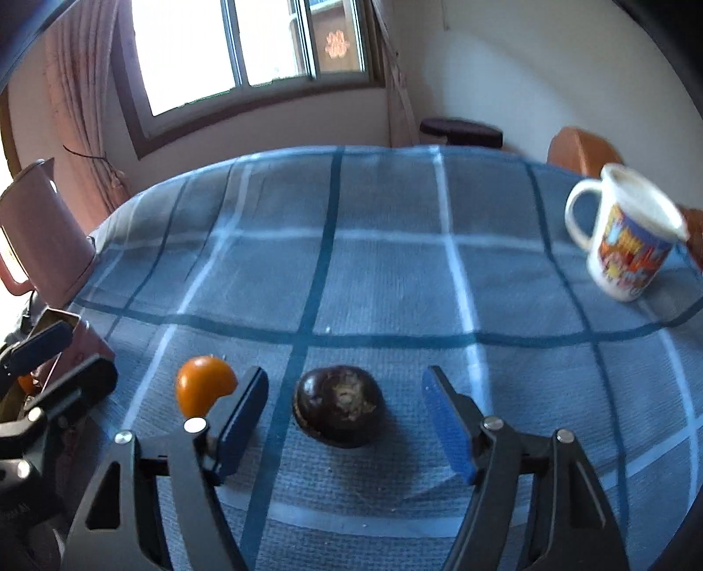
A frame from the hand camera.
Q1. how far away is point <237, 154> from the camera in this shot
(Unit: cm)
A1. 111 cm.

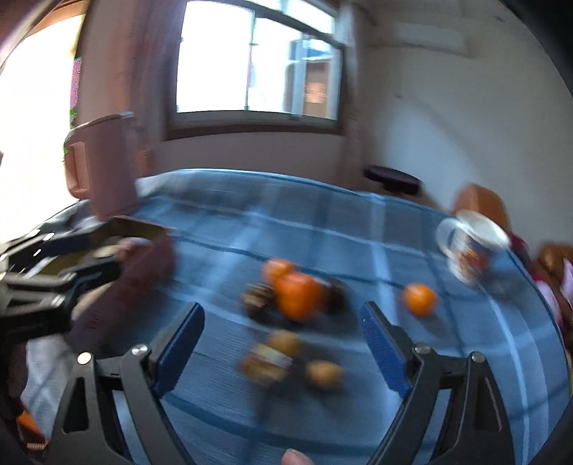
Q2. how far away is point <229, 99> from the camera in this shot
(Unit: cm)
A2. 124 cm.

